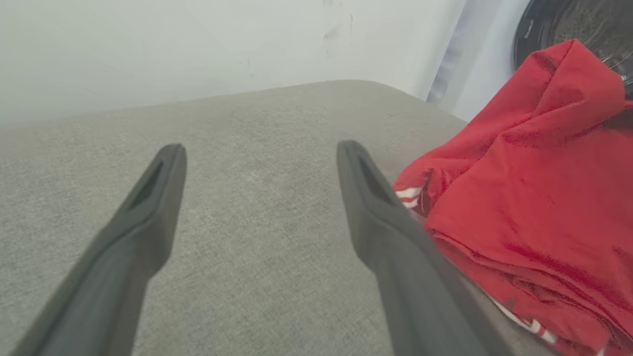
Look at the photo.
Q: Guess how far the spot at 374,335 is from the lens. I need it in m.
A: Measured from the camera, the spot at 374,335 is 0.230 meters away.
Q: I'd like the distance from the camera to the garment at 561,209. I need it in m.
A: In camera coordinates, the garment at 561,209 has a depth of 0.296 meters.
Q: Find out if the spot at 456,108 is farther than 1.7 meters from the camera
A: No
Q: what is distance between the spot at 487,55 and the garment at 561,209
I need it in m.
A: The estimated distance from the garment at 561,209 to the spot at 487,55 is 0.863 meters.
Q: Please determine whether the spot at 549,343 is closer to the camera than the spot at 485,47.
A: Yes
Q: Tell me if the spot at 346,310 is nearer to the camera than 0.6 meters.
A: Yes
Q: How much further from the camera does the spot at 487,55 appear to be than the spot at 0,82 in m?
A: Relative to the camera, the spot at 487,55 is deeper than the spot at 0,82 by 0.600 meters.
